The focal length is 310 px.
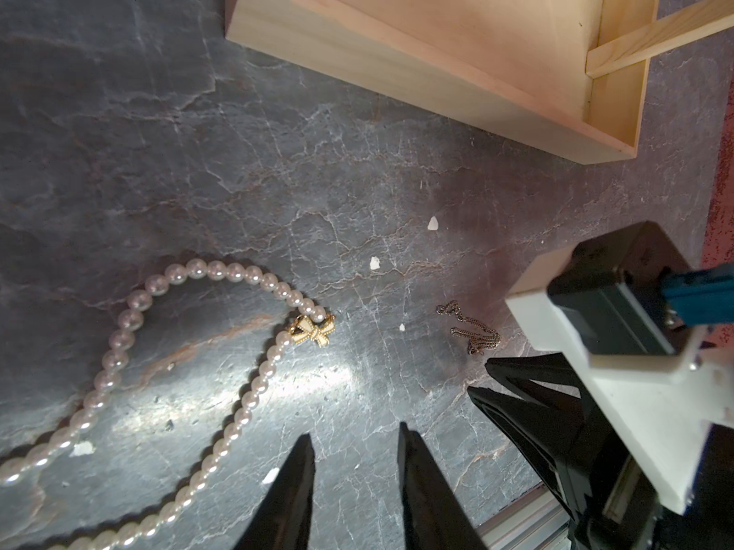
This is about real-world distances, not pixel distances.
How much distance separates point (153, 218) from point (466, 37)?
0.642ft

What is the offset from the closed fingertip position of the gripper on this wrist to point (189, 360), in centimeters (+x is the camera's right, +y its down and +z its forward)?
(-7.3, -1.6, 3.3)

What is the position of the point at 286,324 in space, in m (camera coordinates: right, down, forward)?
(-0.040, 0.023, 0.150)

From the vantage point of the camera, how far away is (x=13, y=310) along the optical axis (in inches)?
3.88

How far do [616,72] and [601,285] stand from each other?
0.852 feet

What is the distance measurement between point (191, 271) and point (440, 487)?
0.110 meters

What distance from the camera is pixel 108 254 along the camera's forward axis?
0.361 ft

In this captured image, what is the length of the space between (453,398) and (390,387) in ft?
0.202

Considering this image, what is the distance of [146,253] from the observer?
116 mm

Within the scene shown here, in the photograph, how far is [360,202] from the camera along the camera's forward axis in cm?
16.5

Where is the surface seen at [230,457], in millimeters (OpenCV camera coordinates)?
(-64, 80, 143)

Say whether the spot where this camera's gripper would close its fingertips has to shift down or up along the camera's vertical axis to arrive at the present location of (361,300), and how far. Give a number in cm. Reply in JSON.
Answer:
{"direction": "up", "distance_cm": 3.6}

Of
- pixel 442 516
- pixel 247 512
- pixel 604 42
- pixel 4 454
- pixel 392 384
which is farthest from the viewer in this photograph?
pixel 604 42

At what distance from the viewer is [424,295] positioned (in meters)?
0.198

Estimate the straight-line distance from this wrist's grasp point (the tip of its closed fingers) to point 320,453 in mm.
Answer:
89

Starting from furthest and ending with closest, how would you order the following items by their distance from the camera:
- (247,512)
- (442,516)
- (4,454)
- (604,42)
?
1. (604,42)
2. (247,512)
3. (4,454)
4. (442,516)

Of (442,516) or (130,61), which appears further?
(130,61)

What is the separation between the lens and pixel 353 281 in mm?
168

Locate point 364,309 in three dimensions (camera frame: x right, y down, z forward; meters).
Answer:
(-0.002, 0.018, 0.174)

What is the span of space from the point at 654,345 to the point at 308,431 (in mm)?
149

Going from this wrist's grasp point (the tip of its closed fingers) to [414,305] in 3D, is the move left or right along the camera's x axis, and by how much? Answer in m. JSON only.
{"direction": "right", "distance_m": 0.032}

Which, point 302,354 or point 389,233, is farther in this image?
point 389,233

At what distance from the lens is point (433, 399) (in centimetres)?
21.4

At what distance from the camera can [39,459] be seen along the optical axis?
10.3 cm

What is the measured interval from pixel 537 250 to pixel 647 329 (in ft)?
0.578

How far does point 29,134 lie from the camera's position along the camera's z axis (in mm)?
96

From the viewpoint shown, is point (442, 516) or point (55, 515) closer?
point (442, 516)
